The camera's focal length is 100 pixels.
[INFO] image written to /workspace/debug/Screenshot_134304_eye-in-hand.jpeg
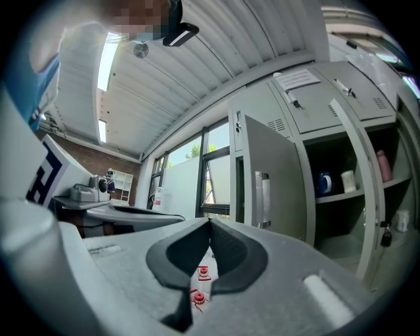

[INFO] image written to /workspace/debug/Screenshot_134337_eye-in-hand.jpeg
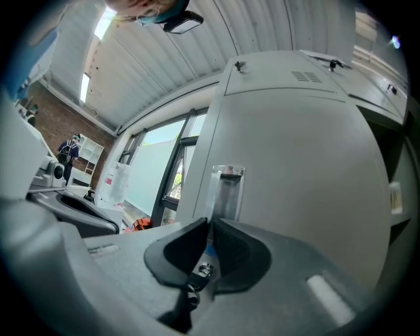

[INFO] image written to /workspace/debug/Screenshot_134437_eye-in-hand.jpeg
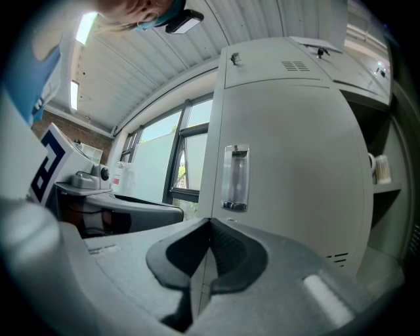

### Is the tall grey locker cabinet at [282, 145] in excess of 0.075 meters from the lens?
Yes.

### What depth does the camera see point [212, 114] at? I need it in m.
Around 0.2 meters.

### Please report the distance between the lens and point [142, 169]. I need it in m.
Around 1.8 meters.

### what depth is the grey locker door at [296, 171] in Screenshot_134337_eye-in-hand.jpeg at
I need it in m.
Around 0.1 meters.

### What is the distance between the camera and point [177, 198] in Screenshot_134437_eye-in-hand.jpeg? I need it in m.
Around 1.1 meters.

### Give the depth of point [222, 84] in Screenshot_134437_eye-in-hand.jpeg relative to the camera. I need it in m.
Around 0.2 meters.

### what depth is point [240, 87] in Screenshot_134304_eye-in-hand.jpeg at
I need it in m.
Around 1.3 meters.

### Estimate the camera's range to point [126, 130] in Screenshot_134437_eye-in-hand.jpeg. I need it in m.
Around 2.6 meters.

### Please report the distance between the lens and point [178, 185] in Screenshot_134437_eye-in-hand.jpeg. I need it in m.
Around 1.3 meters.

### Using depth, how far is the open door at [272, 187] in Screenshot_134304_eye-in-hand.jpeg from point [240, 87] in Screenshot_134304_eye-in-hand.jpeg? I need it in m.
Around 1.7 meters.

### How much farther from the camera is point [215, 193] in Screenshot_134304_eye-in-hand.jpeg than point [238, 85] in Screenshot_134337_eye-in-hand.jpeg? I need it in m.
1.3 meters.

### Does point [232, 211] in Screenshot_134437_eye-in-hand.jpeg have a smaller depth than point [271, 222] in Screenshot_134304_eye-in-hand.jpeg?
Yes.

